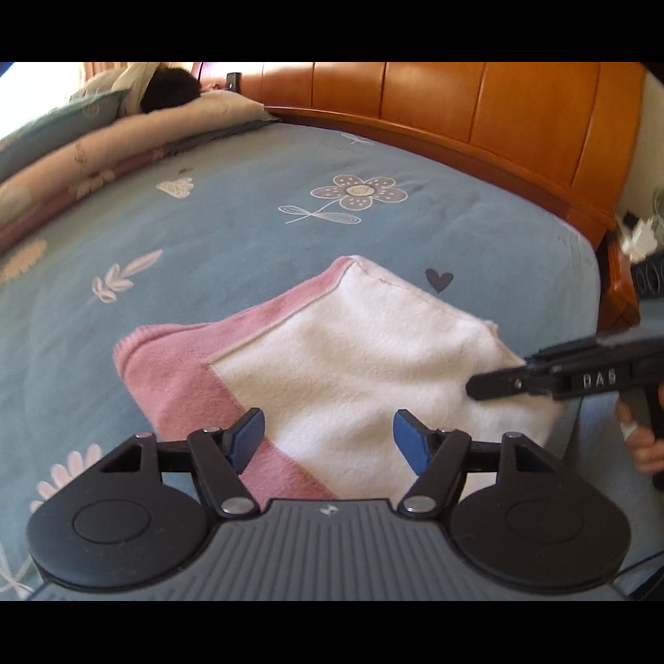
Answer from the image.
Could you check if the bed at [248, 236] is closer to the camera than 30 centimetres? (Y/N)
N.

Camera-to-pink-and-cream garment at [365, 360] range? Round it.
22 centimetres.

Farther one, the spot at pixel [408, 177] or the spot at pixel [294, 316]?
The spot at pixel [408, 177].

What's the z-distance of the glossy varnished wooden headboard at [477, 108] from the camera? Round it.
49 centimetres.

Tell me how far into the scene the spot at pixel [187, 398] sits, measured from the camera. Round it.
19 centimetres.

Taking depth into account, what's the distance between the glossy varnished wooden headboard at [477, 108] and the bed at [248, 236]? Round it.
60 centimetres.

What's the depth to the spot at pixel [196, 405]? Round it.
19 centimetres.

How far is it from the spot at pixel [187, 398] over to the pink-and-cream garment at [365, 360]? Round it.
13 centimetres.

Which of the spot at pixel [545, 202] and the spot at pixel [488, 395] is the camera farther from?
The spot at pixel [545, 202].

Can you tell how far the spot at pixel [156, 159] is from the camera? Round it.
68 centimetres.

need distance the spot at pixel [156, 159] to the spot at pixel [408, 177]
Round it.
70 centimetres.

